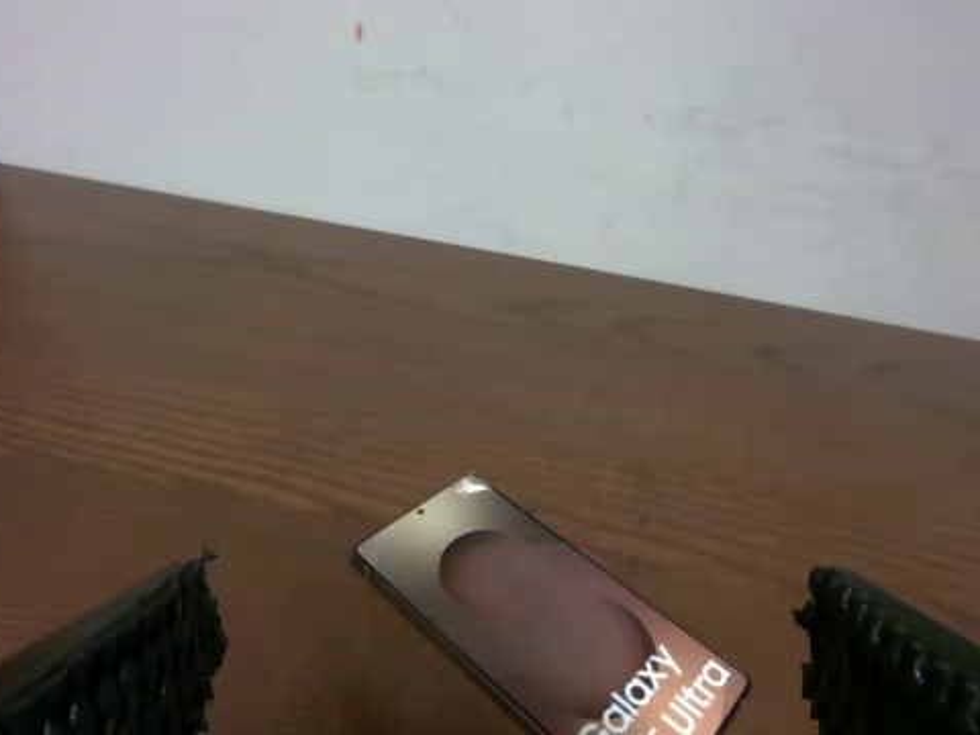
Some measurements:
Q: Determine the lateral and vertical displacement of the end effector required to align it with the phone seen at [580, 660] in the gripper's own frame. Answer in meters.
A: right: 0.022, down: 0.158
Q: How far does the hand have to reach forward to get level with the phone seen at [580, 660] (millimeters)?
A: 124
